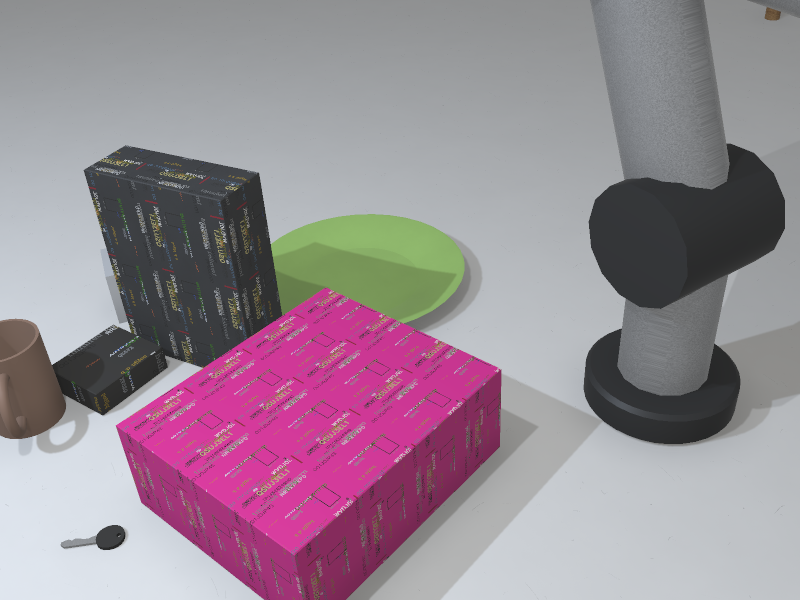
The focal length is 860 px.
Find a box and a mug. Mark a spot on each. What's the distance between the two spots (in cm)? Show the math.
Box: pixel (109, 368), depth: about 84.6 cm
Mug: pixel (26, 382), depth: about 78.3 cm
Gap in the image plane: about 5.5 cm
Depth gap = 84.6 - 78.3 = 6.3 cm
Distance = sqrt(gap in the image plane^2 + depth gap^2) = sqrt(5.5^2 + 6.3^2) = 8.4 cm
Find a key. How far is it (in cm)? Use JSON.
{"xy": [101, 539], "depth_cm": 70.3}
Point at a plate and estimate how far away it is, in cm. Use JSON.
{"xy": [369, 264], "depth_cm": 102.1}
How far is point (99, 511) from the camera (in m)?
0.73
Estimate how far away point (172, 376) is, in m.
0.88
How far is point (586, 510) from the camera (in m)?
0.71
